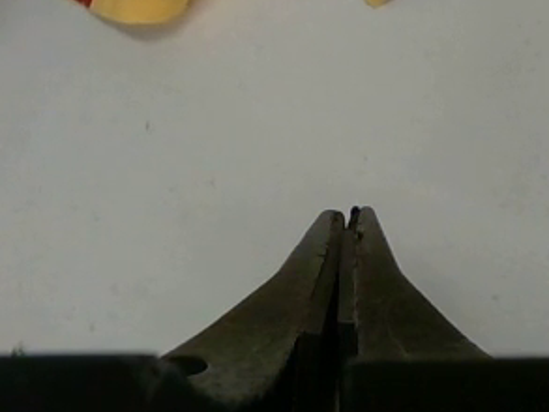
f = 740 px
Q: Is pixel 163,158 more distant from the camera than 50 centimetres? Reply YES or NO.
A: NO
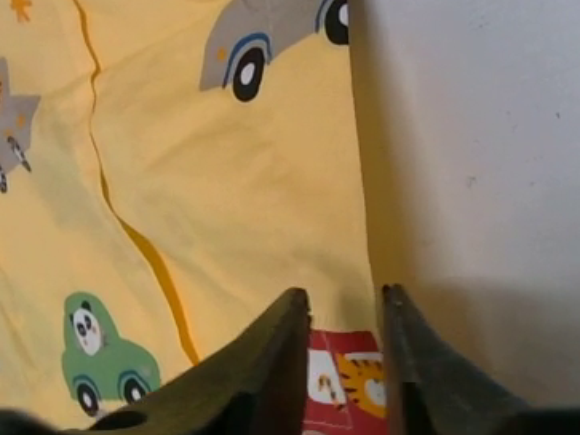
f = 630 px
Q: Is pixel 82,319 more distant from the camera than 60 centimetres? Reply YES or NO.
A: NO
